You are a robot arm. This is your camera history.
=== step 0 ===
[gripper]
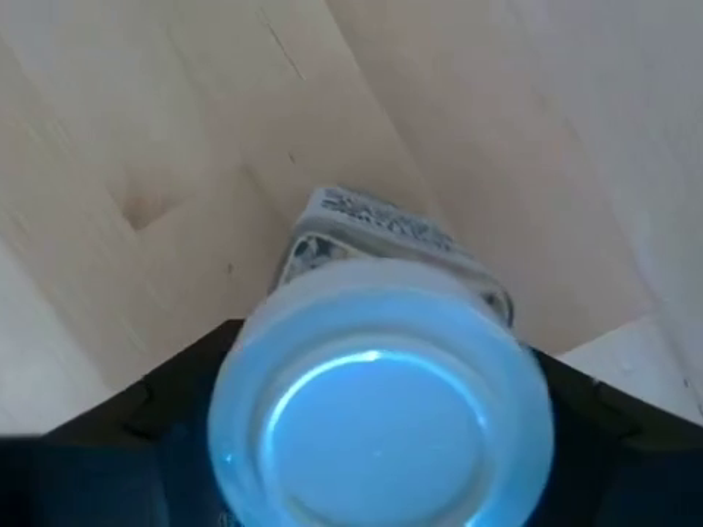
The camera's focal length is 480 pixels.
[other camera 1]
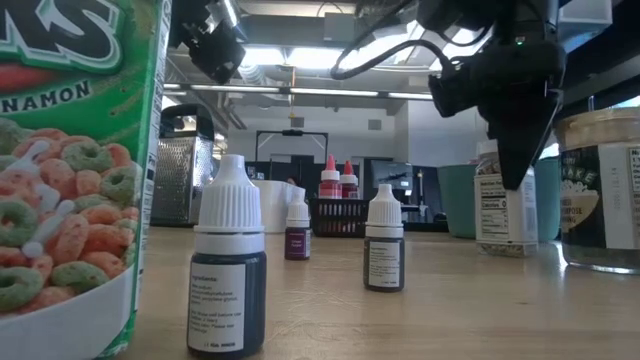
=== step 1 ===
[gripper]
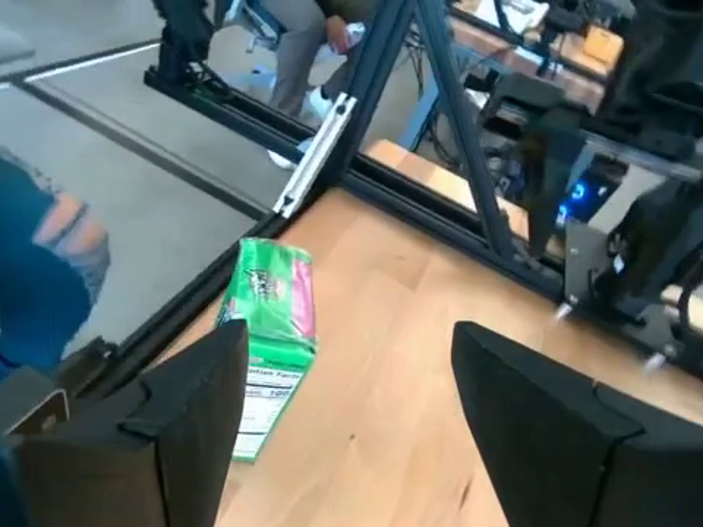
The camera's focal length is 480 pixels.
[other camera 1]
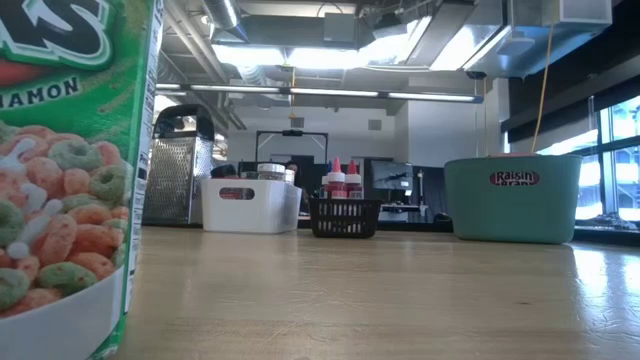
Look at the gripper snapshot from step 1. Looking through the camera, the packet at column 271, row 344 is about 8.8 in away.
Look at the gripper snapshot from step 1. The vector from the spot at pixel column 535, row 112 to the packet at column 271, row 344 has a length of 8.4 in.
